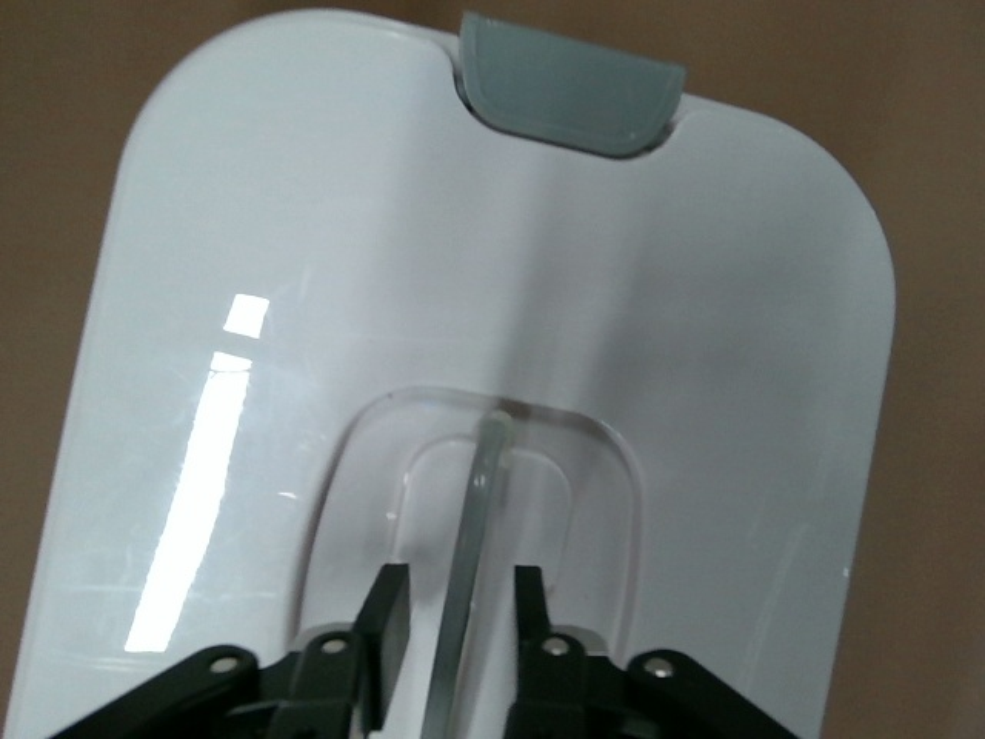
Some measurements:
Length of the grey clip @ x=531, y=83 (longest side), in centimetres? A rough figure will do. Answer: 7 cm
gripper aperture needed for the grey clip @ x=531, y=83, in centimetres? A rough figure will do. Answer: 4 cm
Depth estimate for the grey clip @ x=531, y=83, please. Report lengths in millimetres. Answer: 200 mm
